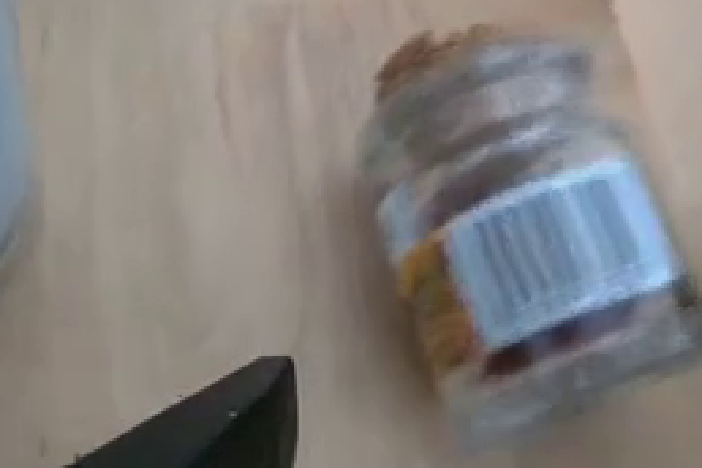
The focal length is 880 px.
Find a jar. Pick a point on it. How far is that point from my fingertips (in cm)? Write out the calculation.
Where the fingertips would meet: pixel (533, 389), depth: about 10.9 cm
Jar: pixel (542, 284), depth: about 11.7 cm
Ahead = object depth - fingertip depth = 11.7 - 10.9 = 0.8 cm
Right of the fingertips: about 0.2 cm
Down from the fingertips: about -1.3 cm
Total distance = sqrt(ahead^2 + right^2 + down^2) = sqrt(0.8^2 + 0.2^2 + (-1.3)^2) = 1.5 cm
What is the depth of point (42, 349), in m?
0.13
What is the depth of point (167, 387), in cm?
13.3
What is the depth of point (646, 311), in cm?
11.8
